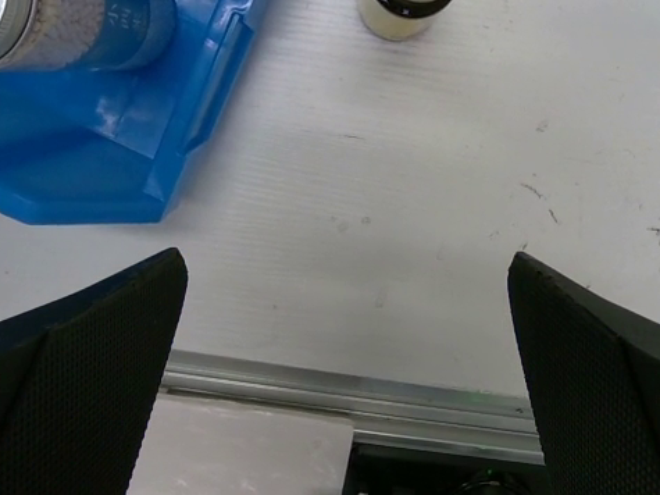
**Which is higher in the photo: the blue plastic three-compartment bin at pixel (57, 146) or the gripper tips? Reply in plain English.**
In the photo, the blue plastic three-compartment bin at pixel (57, 146) appears higher than the gripper tips.

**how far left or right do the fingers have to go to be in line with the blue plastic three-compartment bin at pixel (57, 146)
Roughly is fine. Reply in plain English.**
0.15 meters left, roughly.

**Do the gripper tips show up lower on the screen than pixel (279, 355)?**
No.

